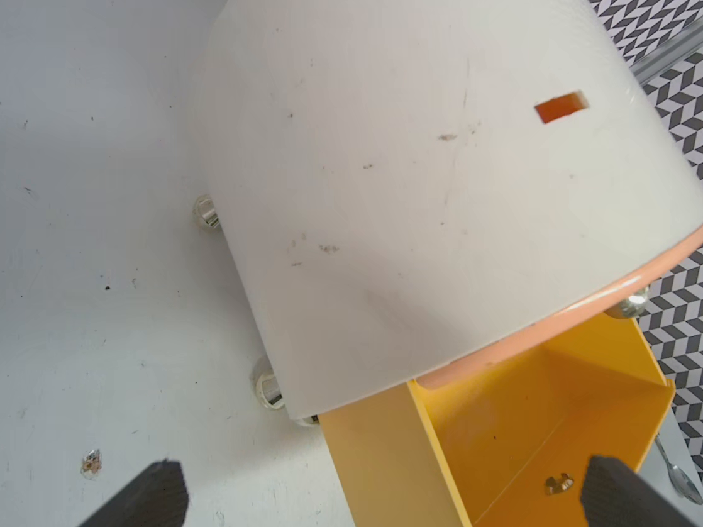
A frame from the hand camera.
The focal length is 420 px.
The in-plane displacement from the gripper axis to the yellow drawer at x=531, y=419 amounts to 12.3 cm to the right and 15.8 cm down.
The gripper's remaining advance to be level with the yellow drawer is 14.2 cm.
